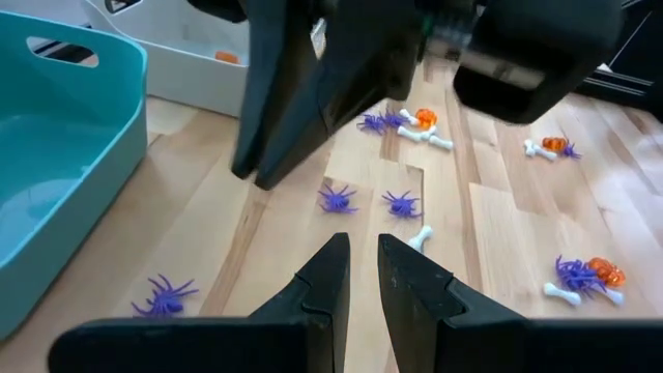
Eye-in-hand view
left/right distance from the fingertips to the orange pumpkin at pixel [608, 273]
Answer:
For the fingers to line up with the orange pumpkin at pixel [608, 273], the hand should shift 19.9 centimeters to the right.
Along the direction of approach, how far does the orange pumpkin at pixel [608, 273] lie ahead of the tips?
Answer:
The gripper's remaining advance to be level with the orange pumpkin at pixel [608, 273] is 12.1 centimeters.
From the hand camera, give the orange pumpkin at pixel [608, 273]'s vertical offset from the gripper centerline.
Answer:
In the eye-in-hand camera, the up/down gap between the gripper's aim and the orange pumpkin at pixel [608, 273] is 9.1 centimeters down.
